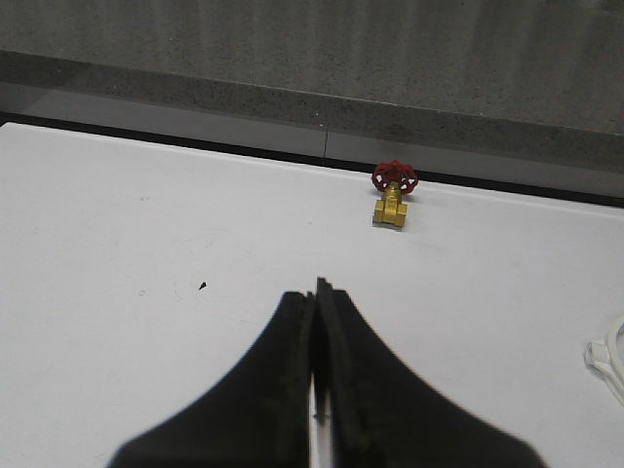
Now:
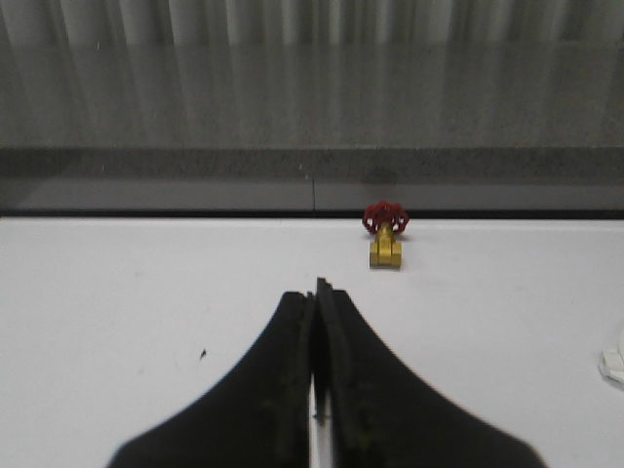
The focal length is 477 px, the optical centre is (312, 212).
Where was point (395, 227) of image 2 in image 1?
[403, 187]
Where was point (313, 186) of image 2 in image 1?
[326, 134]
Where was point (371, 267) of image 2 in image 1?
[374, 224]
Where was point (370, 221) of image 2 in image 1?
[379, 178]
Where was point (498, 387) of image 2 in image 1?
[483, 358]
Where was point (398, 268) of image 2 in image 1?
[401, 228]
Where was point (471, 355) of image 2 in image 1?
[461, 324]
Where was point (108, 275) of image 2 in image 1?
[113, 199]
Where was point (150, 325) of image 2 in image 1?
[152, 254]
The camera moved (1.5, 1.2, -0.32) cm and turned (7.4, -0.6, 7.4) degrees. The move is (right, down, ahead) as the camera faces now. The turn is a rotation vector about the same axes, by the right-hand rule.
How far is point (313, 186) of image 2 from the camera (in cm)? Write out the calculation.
In image 1: (326, 134)
Lens distortion: small
Without the rotation = (326, 134) rotated by (-7.4, 0.6, -7.4) degrees = (325, 195)
Shift in x = 325 - 313 = 12 px
Pixels from centre = 325 - 312 = 13 px
Depth = (focal length · move right - pixels from centre · move ahead) / shift = (477 · 1.5 - 13 · (-0.32)) / 12 = (715.5 - (-4.16)) / 12 = 719.66 / 12 = 60.0 cm
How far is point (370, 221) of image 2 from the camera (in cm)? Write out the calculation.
In image 1: (379, 178)
Lens distortion: small
Without the rotation = (379, 178) rotated by (-7.4, 0.6, -7.4) degrees = (383, 231)
Shift in x = 383 - 370 = 13 px
Pixels from centre = 383 - 312 = 71 px
Depth = (focal length · move right - pixels from centre · move ahead) / shift = (477 · 1.5 - 71 · (-0.32)) / 13 = (715.5 - (-22.72)) / 13 = 738.22 / 13 = 56.8 cm
